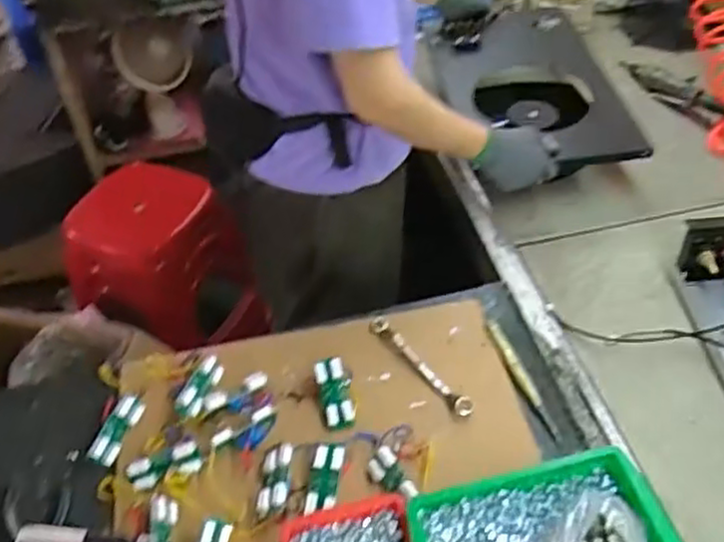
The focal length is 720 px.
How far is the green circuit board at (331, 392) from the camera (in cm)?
88.8
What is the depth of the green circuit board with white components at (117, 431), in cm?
86.5
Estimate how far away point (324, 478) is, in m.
0.806
